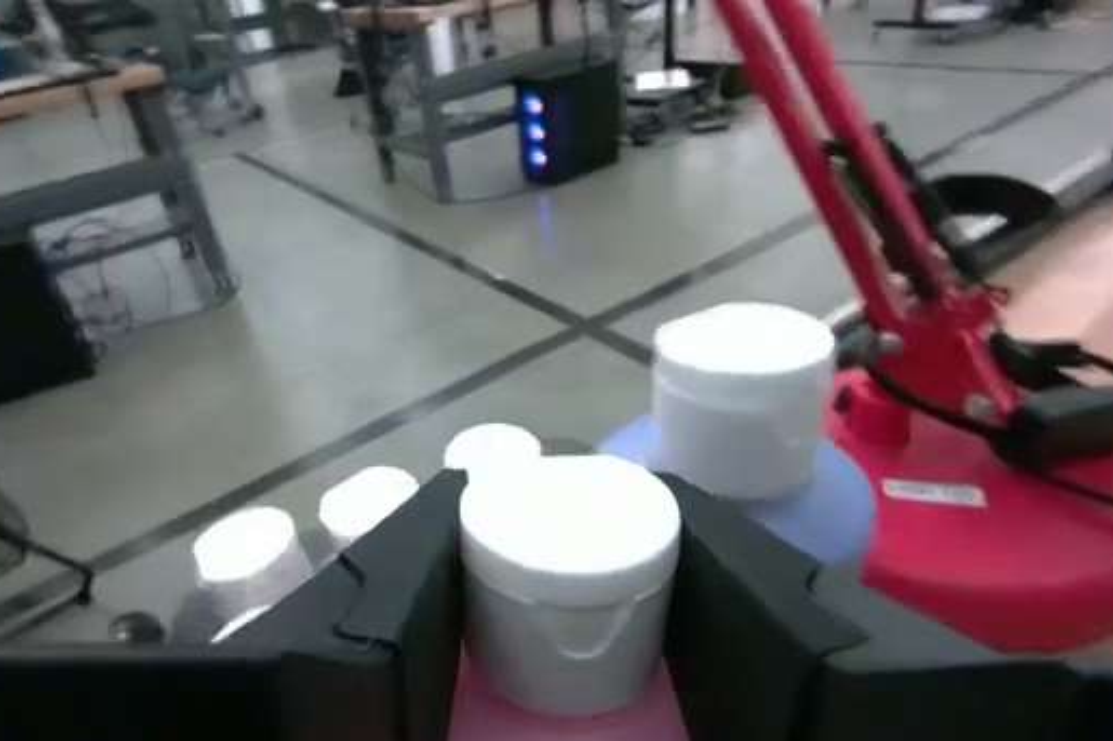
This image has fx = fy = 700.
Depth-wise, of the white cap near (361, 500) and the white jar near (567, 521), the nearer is the white jar.
